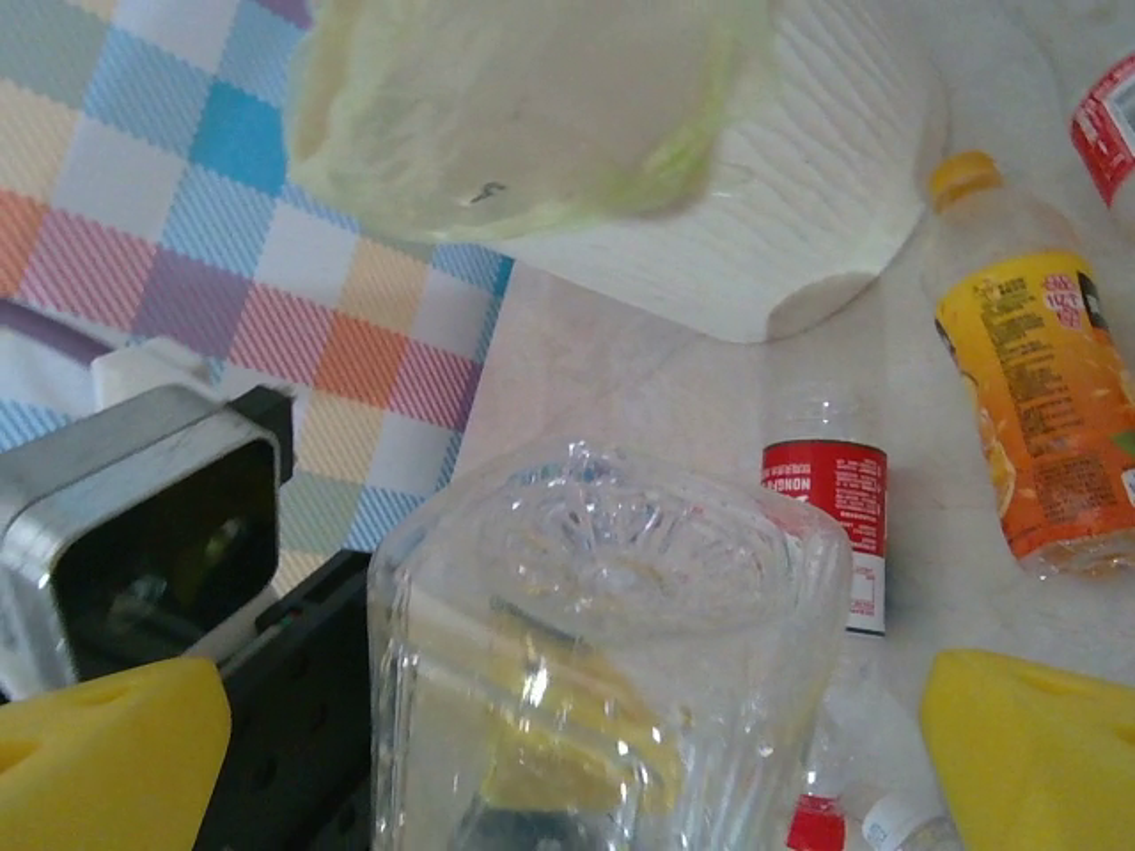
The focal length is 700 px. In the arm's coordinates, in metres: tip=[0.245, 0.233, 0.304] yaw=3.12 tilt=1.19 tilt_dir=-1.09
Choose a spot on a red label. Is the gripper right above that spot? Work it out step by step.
Red label: at (1105, 114)
Going straight down, the gripper lands: right of the picture
Offset right in the picture ≈ 0.070 m (as if seen from straight overhead; perspective puts the point's pixel left of the landing spot)
Offset up in the picture ≈ 0.232 m
Picture right, in the arm's axes = (cos(yaw), sin(yaw)) = (cos(3.12), sin(3.12)) = (-1.000, 0.022)
Picture up, in the arm's axes = (-sin(yaw), cos(yaw)) = (-0.022, -1.000)
Move = offset right × picture right + offset up × picture up = 0.070 × (-1.000, 0.022) + 0.232 × (-0.022, -1.000) = (-0.075, -0.230) m
Target = tip + move = (0.245, 0.233) + (-0.075, -0.230) = (0.170, 0.003) m
Length of the move = √((-0.075)² + (-0.230)²) = 0.242 m
Lined up (within 0.02 m)? 0.242 ≥ 0.02, so no
